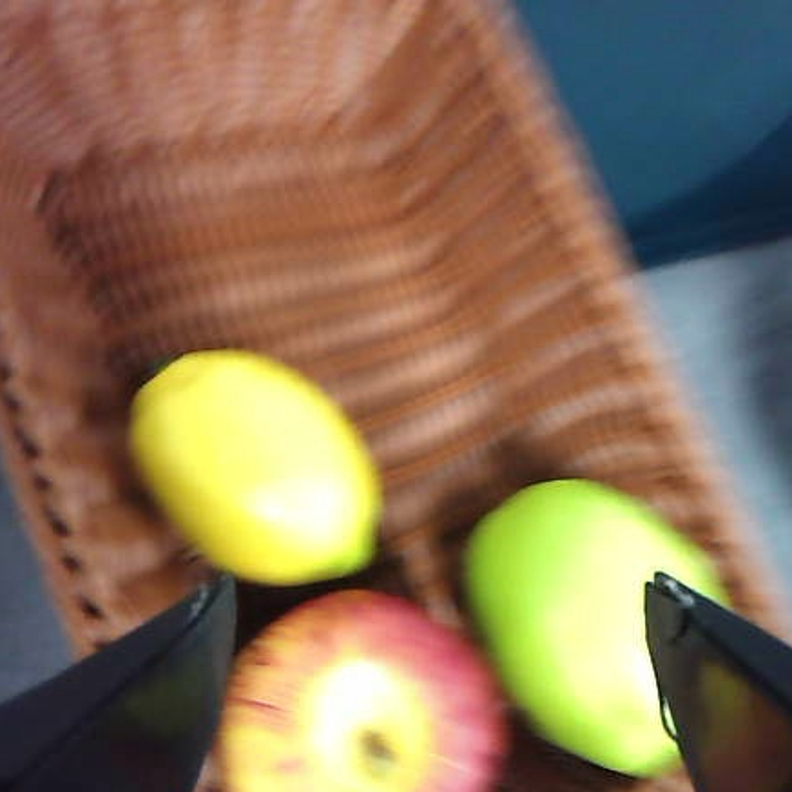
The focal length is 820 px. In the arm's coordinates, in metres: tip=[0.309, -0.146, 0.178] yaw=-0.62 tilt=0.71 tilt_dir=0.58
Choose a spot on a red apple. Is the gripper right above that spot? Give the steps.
Red apple: at (363, 727)
Going straight down, the gripper lands at: (336, 657)
Error right in the picture: about 0.008 m
Error up in the picture: about -0.016 m
Picture right, in the arm's axes = (cos(yaw), sin(yaw)) = (cos(-0.62), sin(-0.62)) = (0.814, -0.581)
Picture up, in the arm's axes = (-sin(yaw), cos(yaw)) = (0.581, 0.814)
Move = error right * picture right + error up * picture up = 0.008 * (0.814, -0.581) + (-0.016) * (0.581, 0.814) = (-0.003, -0.018) m
Goal = tip + move = (0.309, -0.146) + (-0.003, -0.018) = (0.306, -0.164) m
Distance to move = sqrt((-0.003)^2 + (-0.018)^2) = 0.018 m
Lined up (within 0.02 m)? 0.018 < 0.02, so yes
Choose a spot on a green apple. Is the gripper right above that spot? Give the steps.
Green apple: at (573, 615)
Going straight down, the gripper lands at: (336, 657)
Error right in the picture: about 0.067 m
Error up in the picture: about 0.012 m
Picture right, in the arm's axes = (cos(yaw), sin(yaw)) = (cos(-0.62), sin(-0.62)) = (0.814, -0.581)
Picture up, in the arm's axes = (-sin(yaw), cos(yaw)) = (0.581, 0.814)
Move = error right * picture right + error up * picture up = 0.067 * (0.814, -0.581) + 0.012 * (0.581, 0.814) = (0.062, -0.029) m
Goal = tip + move = (0.309, -0.146) + (0.062, -0.029) = (0.371, -0.175) m
Distance to move = sqrt(0.062^2 + (-0.029)^2) = 0.068 m
Lined up (within 0.02 m)? 0.068 >= 0.02, so no
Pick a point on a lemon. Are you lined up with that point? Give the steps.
Lemon: at (254, 466)
Going straight down, the gripper lands at: (336, 657)
Error right in the picture: about -0.022 m
Error up in the picture: about 0.052 m
Picture right, in the arm's axes = (cos(yaw), sin(yaw)) = (cos(-0.62), sin(-0.62)) = (0.814, -0.581)
Picture up, in the arm's axes = (-sin(yaw), cos(yaw)) = (0.581, 0.814)
Move = error right * picture right + error up * picture up = -0.022 * (0.814, -0.581) + 0.052 * (0.581, 0.814) = (0.012, 0.055) m
Goal = tip + move = (0.309, -0.146) + (0.012, 0.055) = (0.321, -0.091) m
Distance to move = sqrt(0.012^2 + 0.055^2) = 0.056 m
Lined up (within 0.02 m)? 0.056 >= 0.02, so no
